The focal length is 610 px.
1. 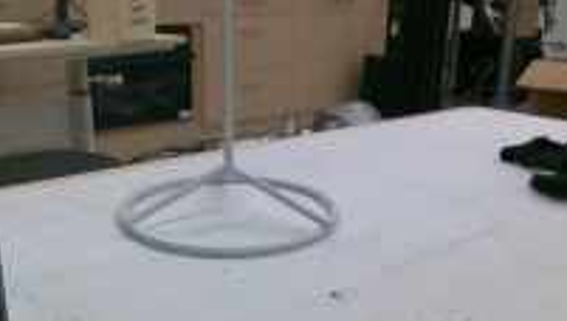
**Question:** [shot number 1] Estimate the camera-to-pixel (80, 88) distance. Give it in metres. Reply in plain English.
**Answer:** It's 2.00 metres away.

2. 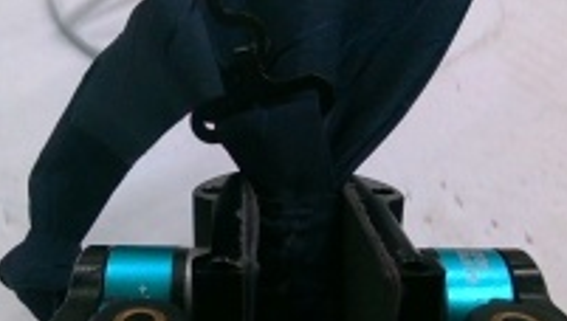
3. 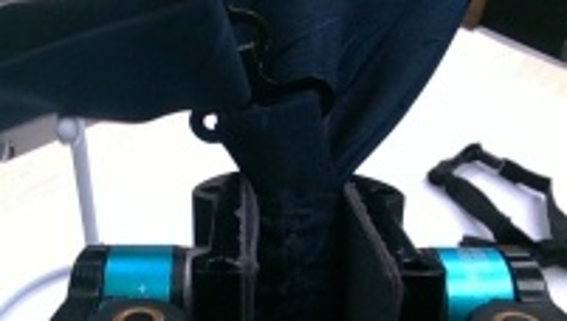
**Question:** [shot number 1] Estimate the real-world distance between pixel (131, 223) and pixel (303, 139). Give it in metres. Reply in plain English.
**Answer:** 0.26 metres

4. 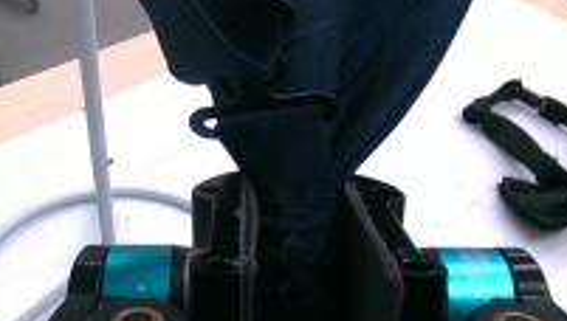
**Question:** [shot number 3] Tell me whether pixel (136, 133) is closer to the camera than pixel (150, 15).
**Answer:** No

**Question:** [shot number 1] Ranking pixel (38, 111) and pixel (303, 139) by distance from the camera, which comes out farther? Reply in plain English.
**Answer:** Pixel (38, 111), by depth.

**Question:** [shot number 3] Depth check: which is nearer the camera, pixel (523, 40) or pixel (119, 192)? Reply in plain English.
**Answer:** Going with pixel (119, 192).

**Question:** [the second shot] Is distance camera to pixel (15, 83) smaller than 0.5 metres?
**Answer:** Yes

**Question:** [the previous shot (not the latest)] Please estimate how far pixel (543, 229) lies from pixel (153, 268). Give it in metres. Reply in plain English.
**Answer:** I'd say 0.39 metres.

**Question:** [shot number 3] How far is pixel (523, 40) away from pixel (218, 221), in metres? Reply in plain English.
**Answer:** About 2.28 metres, straight-line.

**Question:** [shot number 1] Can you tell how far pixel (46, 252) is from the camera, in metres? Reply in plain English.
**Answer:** 0.32 metres or so.

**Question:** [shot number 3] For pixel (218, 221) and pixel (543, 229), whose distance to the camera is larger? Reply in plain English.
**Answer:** Pixel (543, 229) is more distant.

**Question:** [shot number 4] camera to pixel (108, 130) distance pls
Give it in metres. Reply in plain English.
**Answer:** Around 0.36 metres.

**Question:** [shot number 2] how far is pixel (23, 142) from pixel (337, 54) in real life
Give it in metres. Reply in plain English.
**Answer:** It comes to 0.19 metres.

